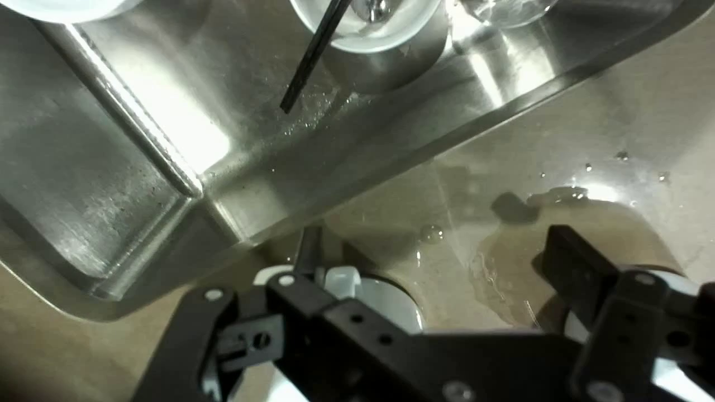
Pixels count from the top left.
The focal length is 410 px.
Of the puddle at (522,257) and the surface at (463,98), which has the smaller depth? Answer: puddle at (522,257)
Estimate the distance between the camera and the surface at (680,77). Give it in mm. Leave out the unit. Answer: 182
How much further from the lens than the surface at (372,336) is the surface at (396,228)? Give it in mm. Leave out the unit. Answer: 137
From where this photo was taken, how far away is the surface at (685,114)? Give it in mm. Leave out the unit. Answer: 190
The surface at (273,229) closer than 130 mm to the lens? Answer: No
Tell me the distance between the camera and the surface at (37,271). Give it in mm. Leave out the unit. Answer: 255
